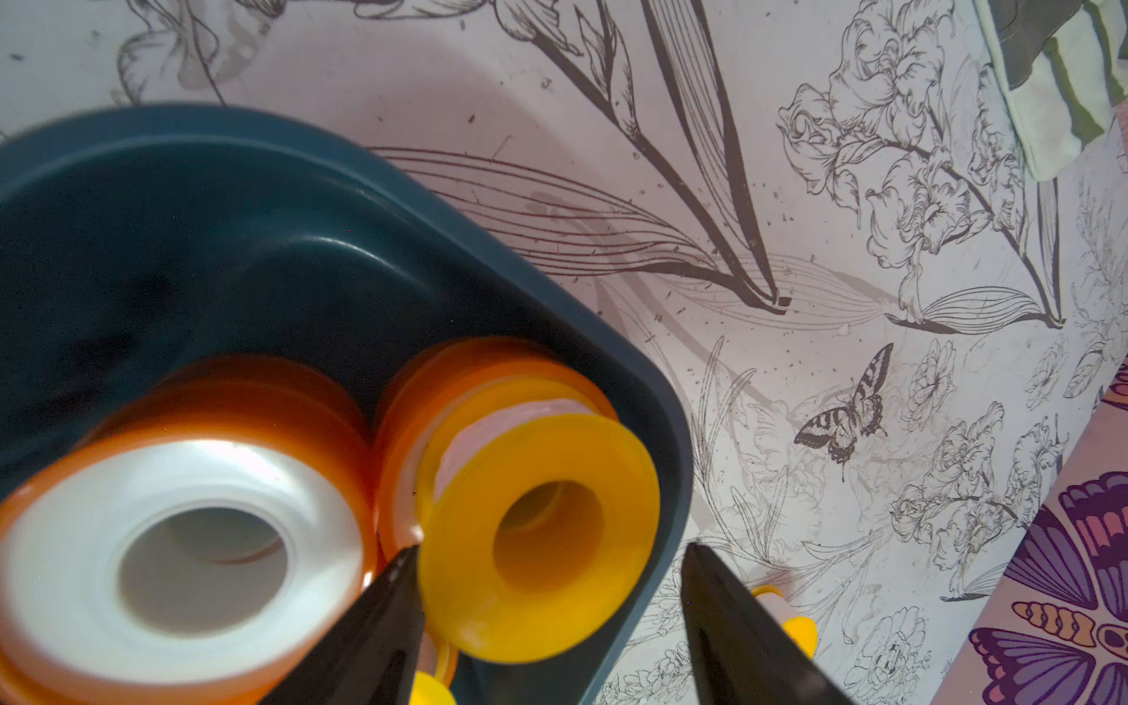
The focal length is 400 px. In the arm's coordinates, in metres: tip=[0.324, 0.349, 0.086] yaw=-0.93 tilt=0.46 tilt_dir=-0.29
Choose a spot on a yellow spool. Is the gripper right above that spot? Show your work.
Yellow spool: pixel (511, 586)
Spot straight below the gripper: (556, 571)
Gap right in the picture ≈ -0.012 m
Gap up in the picture ≈ 0.000 m
Picture right, in the arm's axes = (cos(yaw), sin(yaw)) = (cos(-0.93), sin(-0.93)) = (0.598, -0.802)
Picture up, in the arm's axes = (-sin(yaw), cos(yaw)) = (0.802, 0.598)
Move = gap right * picture right + gap up * picture up = -0.012 * (0.598, -0.802) + 0.000 * (0.802, 0.598) = (-0.007, 0.010) m
New position = tip + move = (0.324, 0.349) + (-0.007, 0.010) = (0.317, 0.359) m
Length of the move = sqrt((-0.007)^2 + 0.010^2) = 0.012 m
Lined up (within 0.02 m)? 0.012 < 0.02, so yes
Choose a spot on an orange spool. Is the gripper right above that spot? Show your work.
Orange spool: pixel (217, 483)
Spot straight below the gripper: (556, 571)
Gap right in the picture ≈ -0.071 m
Gap up in the picture ≈ 0.024 m
Picture right, in the arm's axes = (cos(yaw), sin(yaw)) = (cos(-0.93), sin(-0.93)) = (0.598, -0.802)
Picture up, in the arm's axes = (-sin(yaw), cos(yaw)) = (0.802, 0.598)
Move = gap right * picture right + gap up * picture up = -0.071 * (0.598, -0.802) + 0.024 * (0.802, 0.598) = (-0.023, 0.071) m
New position = tip + move = (0.324, 0.349) + (-0.023, 0.071) = (0.301, 0.420) m
Length of the move = sqrt((-0.023)^2 + 0.071^2) = 0.075 m
Lined up (within 0.02 m)? 0.075 >= 0.02, so no
